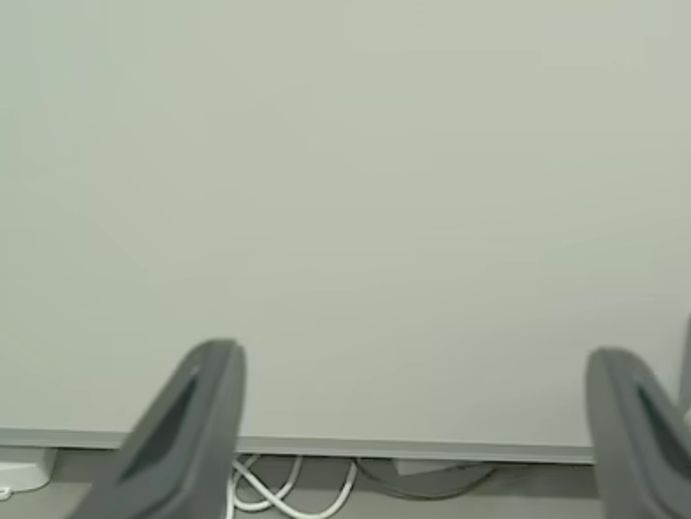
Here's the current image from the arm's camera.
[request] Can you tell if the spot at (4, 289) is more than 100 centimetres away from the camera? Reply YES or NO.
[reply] NO
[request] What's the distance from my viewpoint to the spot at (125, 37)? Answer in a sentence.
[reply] The camera is 71.5 centimetres from the spot at (125, 37).
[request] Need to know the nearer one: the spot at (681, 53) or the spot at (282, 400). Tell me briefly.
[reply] The spot at (681, 53), I think.
